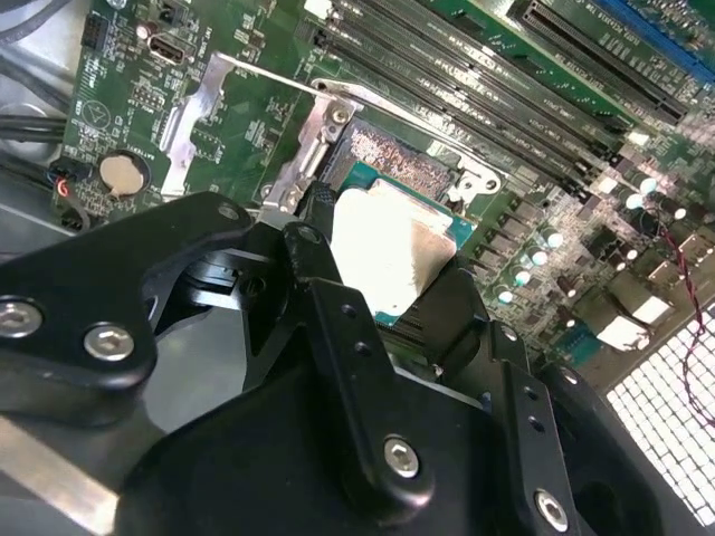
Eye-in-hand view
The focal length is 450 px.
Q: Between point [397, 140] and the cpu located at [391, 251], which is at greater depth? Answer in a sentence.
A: Between point [397, 140] and the cpu located at [391, 251], the one lying at greater depth is point [397, 140].
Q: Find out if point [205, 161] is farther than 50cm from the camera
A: Nope.
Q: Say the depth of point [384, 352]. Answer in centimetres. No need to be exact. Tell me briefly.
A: Point [384, 352] appears at a camera distance of 8cm.
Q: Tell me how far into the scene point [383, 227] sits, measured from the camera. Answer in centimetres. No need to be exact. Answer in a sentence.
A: Relative to the camera, point [383, 227] sits at a depth of 14cm.
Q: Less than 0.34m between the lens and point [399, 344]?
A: Yep.
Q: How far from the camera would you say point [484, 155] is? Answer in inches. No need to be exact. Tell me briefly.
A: Measured from the camera, point [484, 155] is 8in away.
